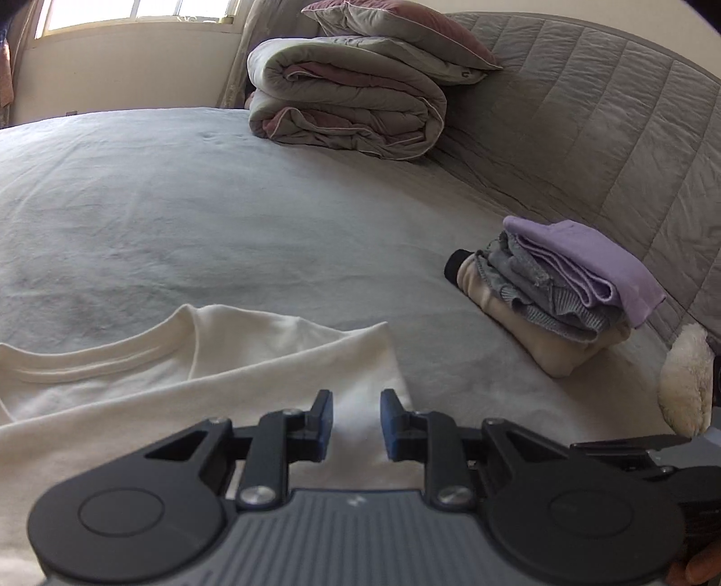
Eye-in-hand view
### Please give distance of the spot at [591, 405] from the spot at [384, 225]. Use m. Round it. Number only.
0.32

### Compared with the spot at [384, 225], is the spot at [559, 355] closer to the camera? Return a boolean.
true

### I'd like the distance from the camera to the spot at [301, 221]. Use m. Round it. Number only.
0.36

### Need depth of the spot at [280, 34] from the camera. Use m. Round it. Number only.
1.46

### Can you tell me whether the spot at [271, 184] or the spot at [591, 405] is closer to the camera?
spot at [591, 405]

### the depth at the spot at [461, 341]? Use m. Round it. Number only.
0.27

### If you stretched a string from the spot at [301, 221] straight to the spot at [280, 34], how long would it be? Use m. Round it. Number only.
1.98

